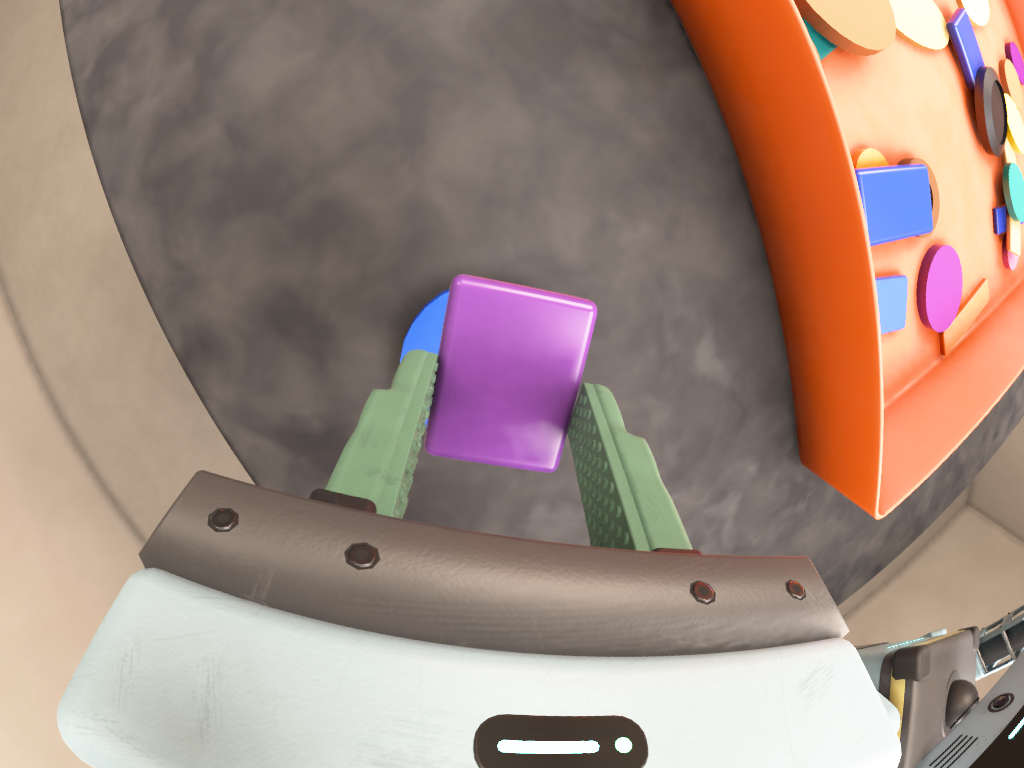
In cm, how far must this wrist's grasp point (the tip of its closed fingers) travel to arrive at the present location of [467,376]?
1.5

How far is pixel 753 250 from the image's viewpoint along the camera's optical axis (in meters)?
0.252

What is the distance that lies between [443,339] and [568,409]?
0.047 metres

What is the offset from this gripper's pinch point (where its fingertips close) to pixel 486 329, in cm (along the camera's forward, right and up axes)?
(-1.1, -0.6, 2.0)

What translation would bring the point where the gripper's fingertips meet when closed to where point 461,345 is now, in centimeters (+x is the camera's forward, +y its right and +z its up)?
(-1.0, -1.4, 1.5)

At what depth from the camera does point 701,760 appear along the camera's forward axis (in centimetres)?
3.6

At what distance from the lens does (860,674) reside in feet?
0.154

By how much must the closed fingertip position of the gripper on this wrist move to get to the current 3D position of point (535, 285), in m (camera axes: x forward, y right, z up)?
(0.086, 0.015, 0.055)

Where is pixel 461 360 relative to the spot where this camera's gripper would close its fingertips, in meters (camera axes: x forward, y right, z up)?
(-0.009, -0.014, 0.010)

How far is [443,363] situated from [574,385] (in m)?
0.043

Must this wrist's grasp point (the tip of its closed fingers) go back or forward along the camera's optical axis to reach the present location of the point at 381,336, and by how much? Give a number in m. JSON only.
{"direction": "forward", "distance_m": 0.081}

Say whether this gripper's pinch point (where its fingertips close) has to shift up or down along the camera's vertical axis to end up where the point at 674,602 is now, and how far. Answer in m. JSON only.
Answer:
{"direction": "down", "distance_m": 0.029}

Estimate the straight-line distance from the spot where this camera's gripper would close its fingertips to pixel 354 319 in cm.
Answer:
11.6

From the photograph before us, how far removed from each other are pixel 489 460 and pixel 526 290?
2.30 inches

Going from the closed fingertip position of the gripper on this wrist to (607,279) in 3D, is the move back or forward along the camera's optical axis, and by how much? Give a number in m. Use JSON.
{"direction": "forward", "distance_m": 0.091}

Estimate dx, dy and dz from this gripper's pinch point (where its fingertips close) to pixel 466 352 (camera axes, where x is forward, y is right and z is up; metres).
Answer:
(-0.009, -0.012, 0.013)

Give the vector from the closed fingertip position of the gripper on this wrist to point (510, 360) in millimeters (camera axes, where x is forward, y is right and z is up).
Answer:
(-7, 2, 11)

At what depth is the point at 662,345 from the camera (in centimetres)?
26.1

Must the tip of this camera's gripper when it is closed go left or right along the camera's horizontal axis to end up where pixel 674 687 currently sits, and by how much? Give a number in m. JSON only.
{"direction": "right", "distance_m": 0.022}

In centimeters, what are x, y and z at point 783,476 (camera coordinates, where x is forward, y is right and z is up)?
(31.4, 21.4, -7.3)
